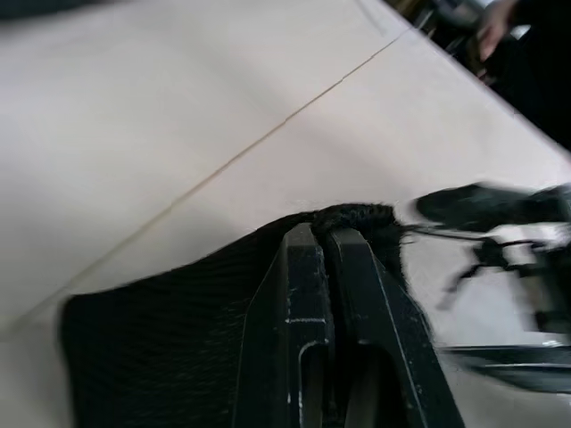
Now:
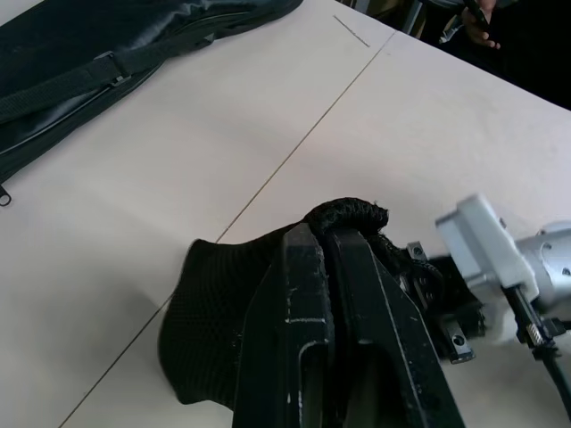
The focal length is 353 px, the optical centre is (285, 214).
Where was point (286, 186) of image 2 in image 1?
[277, 153]
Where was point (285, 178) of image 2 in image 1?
[277, 144]
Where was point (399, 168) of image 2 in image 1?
[396, 164]
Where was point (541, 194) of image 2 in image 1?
hidden
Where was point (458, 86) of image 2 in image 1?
[461, 98]
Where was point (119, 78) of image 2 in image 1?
out of view
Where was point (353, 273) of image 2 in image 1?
on the gripper
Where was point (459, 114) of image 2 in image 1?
[460, 125]
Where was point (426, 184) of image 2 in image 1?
[420, 185]
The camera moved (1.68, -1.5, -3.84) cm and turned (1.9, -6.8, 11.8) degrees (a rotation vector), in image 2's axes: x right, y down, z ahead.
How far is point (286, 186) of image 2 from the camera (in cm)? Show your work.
Match in image 1: (277, 153)
Lens distortion: small
With the camera's turn undone = (277, 153) rotated by (-1.9, 6.8, -11.8) degrees = (308, 163)
Shift in y = 163 - 186 = -23 px
Pixels from centre = 163 - 214 = -51 px
Depth = (focal length * move down - pixels from centre * move ahead) / shift = (353 * (-1.5) - (-51) * (-3.84)) / (-23) = (-529.5 - 195.84) / (-23) = -725.34 / (-23) = 31.5 cm
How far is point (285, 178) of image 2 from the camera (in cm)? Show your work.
Match in image 1: (277, 144)
Lens distortion: small
With the camera's turn undone = (277, 144) rotated by (-1.9, 6.8, -11.8) degrees = (306, 155)
Shift in y = 155 - 178 = -23 px
Pixels from centre = 155 - 214 = -59 px
Depth = (focal length * move down - pixels from centre * move ahead) / shift = (353 * (-1.5) - (-59) * (-3.84)) / (-23) = (-529.5 - 226.56) / (-23) = -756.06 / (-23) = 32.9 cm
